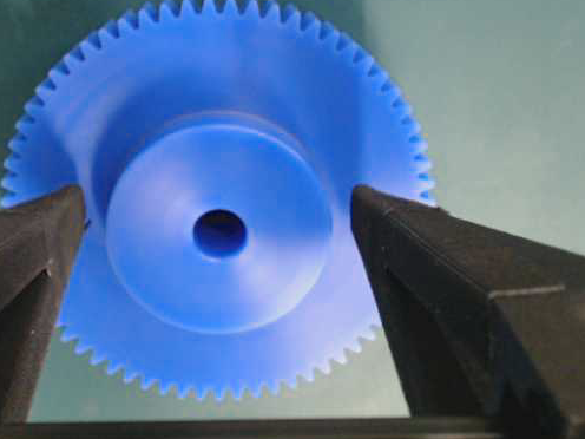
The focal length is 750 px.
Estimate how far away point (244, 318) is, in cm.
17.8
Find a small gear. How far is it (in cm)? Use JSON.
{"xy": [217, 129], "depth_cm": 16.5}
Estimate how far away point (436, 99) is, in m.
0.187
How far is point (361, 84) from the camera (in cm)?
17.1
